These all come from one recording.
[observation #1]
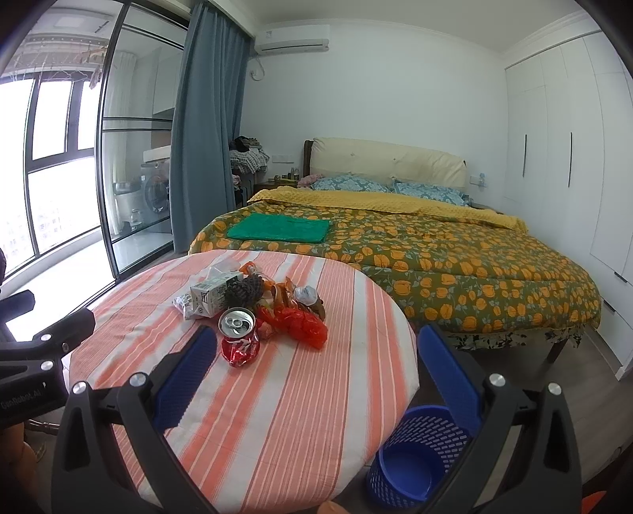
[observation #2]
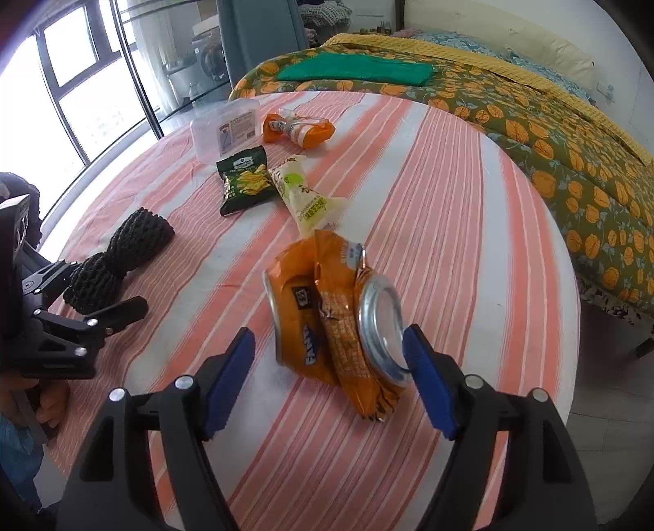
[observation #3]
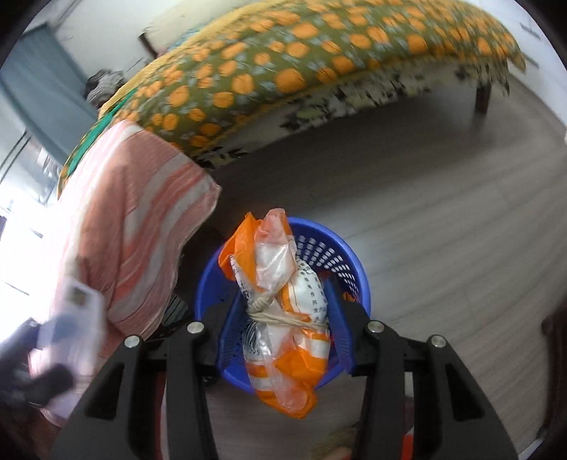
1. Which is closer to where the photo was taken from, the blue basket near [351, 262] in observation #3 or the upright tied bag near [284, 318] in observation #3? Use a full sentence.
In the comparison between the blue basket near [351, 262] in observation #3 and the upright tied bag near [284, 318] in observation #3, the closer to the camera is the upright tied bag.
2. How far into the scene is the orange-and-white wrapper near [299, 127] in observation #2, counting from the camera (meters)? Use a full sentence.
The depth of the orange-and-white wrapper near [299, 127] in observation #2 is 0.23 m.
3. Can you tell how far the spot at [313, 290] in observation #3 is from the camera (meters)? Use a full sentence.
From the lens, the spot at [313, 290] in observation #3 is about 0.10 m away.
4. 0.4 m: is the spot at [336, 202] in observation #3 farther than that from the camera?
Yep.
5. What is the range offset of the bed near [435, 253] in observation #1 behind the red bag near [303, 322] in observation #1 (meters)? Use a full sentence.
The bed near [435, 253] in observation #1 is farther from the camera than the red bag near [303, 322] in observation #1 by 0.39 m.
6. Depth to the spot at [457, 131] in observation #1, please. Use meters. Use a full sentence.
Looking through the camera, the spot at [457, 131] in observation #1 is about 2.06 m away.
